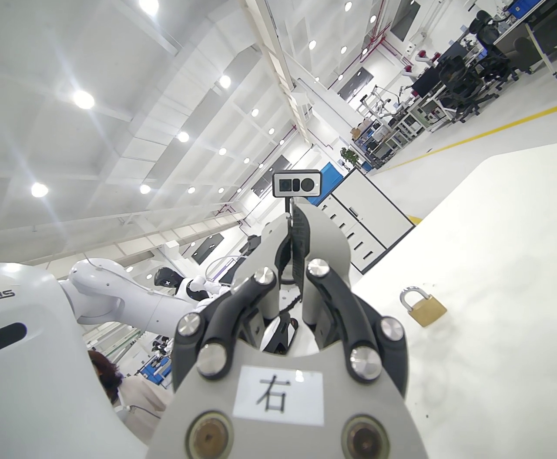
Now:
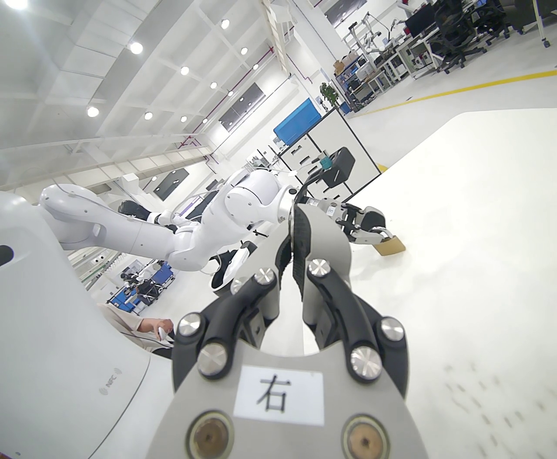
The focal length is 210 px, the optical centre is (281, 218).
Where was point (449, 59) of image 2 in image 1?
[462, 109]
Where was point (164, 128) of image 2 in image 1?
[203, 199]
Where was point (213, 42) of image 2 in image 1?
[245, 128]
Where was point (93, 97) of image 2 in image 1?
[146, 177]
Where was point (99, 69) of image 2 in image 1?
[153, 155]
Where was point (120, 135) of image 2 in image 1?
[165, 208]
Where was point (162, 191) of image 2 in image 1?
[199, 255]
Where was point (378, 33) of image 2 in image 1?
[388, 100]
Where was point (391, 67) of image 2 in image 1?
[406, 125]
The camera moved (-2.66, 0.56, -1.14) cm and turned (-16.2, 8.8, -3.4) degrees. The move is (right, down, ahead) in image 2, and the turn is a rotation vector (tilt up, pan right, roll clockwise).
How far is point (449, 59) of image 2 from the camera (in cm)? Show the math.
Same point in image 1: (462, 109)
Lens distortion: too large to triangulate
Depth by eye ≈ 305.8 cm
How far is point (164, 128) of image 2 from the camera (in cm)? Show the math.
Same point in image 1: (203, 199)
Lens distortion: small
Corrected for the turn = (203, 199) rotated by (16.2, -8.8, 3.4) degrees = (159, 125)
Shift in x = 159 - 164 = -5 px, too small to triangulate
Depth by eye ≈ 516.6 cm
